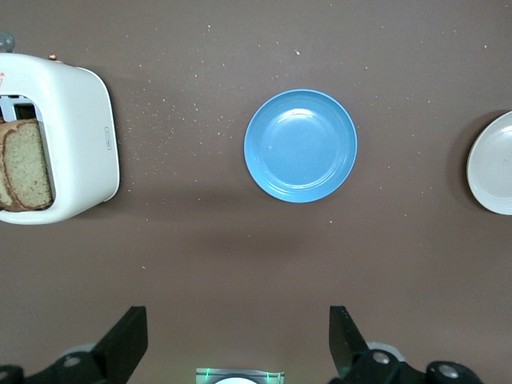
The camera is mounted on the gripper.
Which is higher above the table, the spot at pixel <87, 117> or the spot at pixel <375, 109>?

the spot at pixel <87, 117>

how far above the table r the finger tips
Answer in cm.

42.5 cm

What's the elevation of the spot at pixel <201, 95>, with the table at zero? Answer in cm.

0.0 cm

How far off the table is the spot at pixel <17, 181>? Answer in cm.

21.7 cm

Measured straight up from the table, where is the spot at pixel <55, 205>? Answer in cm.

16.3 cm

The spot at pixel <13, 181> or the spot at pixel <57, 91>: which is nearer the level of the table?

the spot at pixel <57, 91>

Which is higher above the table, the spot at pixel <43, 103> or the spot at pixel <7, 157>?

the spot at pixel <7, 157>

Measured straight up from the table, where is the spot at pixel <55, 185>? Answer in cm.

16.4 cm

